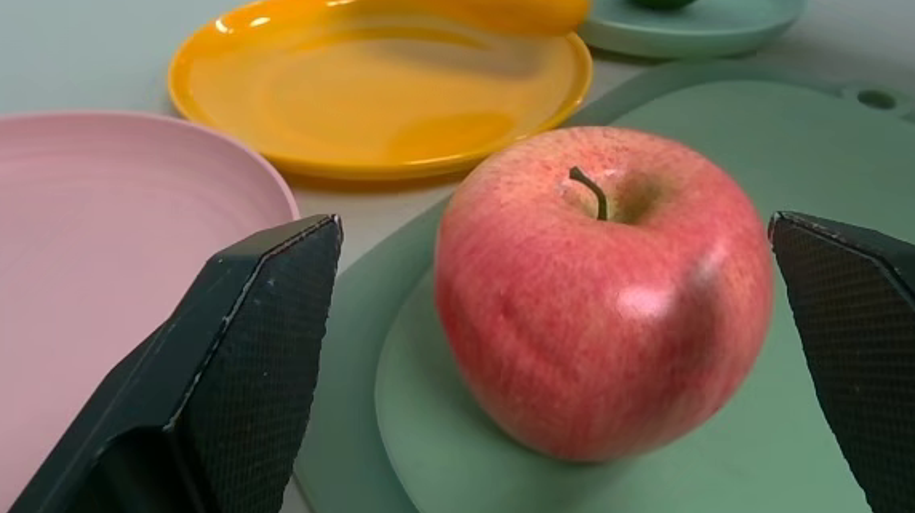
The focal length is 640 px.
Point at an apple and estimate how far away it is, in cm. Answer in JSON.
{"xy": [605, 285], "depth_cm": 11.7}
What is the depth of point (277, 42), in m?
0.34
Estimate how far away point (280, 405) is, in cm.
7.6
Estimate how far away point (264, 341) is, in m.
0.07
